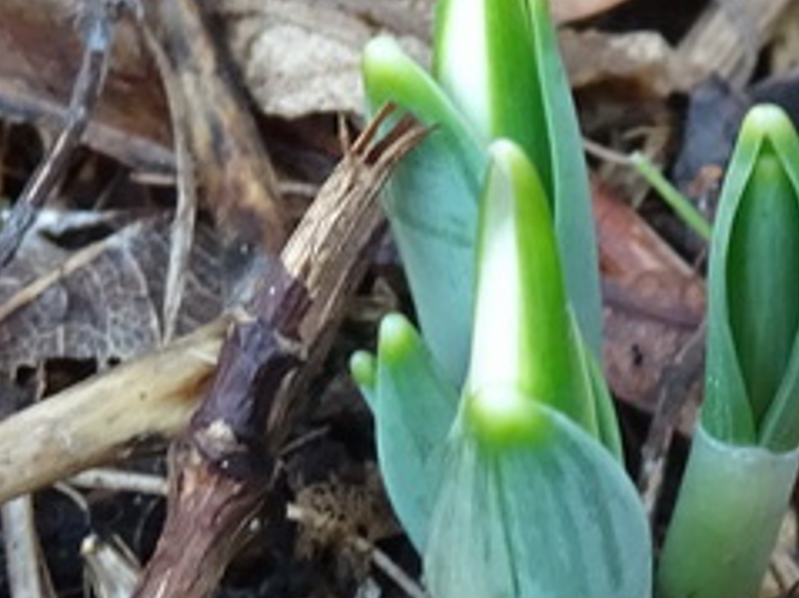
The 3D distance between the curled dry leaf @ (342,21) and the young sprout @ (546,589) comes to 7.2 cm.
Looking through the camera, the curled dry leaf @ (342,21) is about 22.5 cm away.
